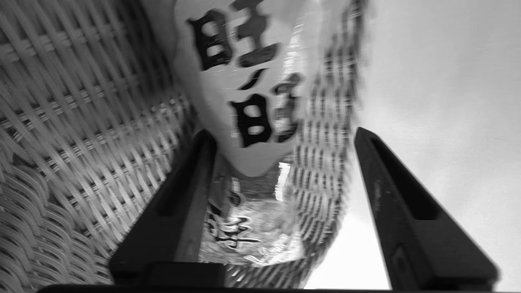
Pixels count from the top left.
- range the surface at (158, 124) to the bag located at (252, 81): 7.9 centimeters.
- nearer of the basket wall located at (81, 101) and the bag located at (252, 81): The bag.
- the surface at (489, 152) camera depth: 27.8 centimeters.
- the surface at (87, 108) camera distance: 11.9 centimeters.
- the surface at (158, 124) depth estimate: 14.7 centimeters.
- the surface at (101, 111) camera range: 12.4 centimeters.
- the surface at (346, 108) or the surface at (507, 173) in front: The surface at (346, 108).
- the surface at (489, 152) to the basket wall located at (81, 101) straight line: 36.2 centimeters.
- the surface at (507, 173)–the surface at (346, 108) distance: 24.7 centimeters.
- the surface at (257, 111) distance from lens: 9.5 centimeters.
